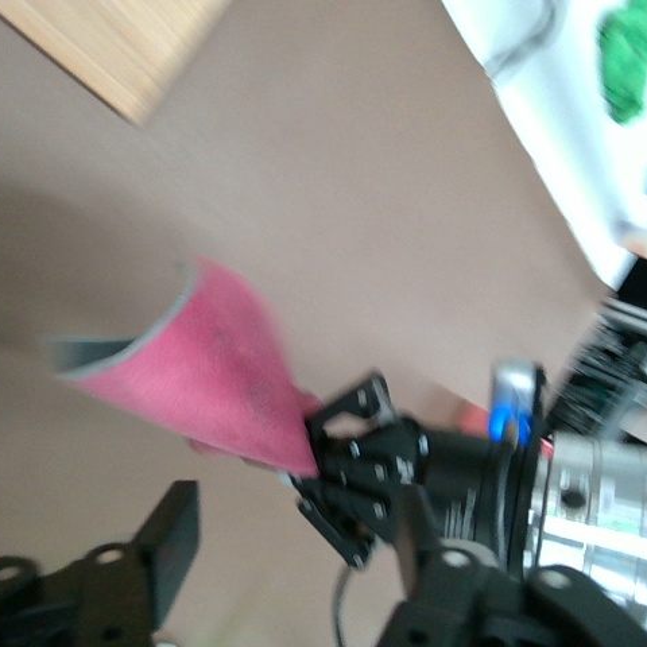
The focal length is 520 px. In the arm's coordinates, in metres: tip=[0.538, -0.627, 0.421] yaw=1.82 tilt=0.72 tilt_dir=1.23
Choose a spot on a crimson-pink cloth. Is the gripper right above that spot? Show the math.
Crimson-pink cloth: pixel (208, 376)
Where the gripper would land: (169, 380)
Offset right in the picture ≈ 0.019 m
Offset up in the picture ≈ -0.005 m
Picture right, in the arm's axes = (cos(yaw), sin(yaw)) = (cos(1.82), sin(1.82)) = (-0.247, 0.969)
Picture up, in the arm's axes = (-sin(yaw), cos(yaw)) = (-0.969, -0.247)
Move = offset right · picture right + offset up · picture up = 0.019 · (-0.247, 0.969) + (-0.005) · (-0.969, -0.247) = (0.000, 0.020) m
Target = tip + move = (0.538, -0.627) + (0.000, 0.020) = (0.538, -0.607) m
Length of the move = √(0.000² + 0.020²) = 0.02000 m
Lined up (within 0.02 m)? 0.02000 ≥ 0.02, so no
